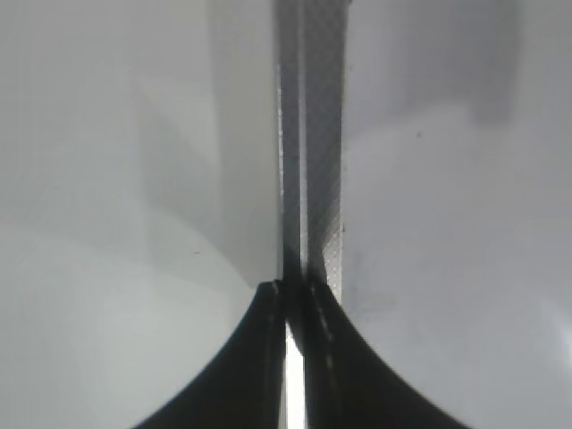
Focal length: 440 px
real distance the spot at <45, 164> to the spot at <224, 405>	3.2 inches.
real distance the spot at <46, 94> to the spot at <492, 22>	4.4 inches.
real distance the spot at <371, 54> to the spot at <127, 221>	3.0 inches.
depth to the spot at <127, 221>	4.7 inches.
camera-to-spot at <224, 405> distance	2.6 inches.
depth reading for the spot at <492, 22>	4.3 inches.
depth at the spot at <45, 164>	4.4 inches.
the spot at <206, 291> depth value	4.9 inches.
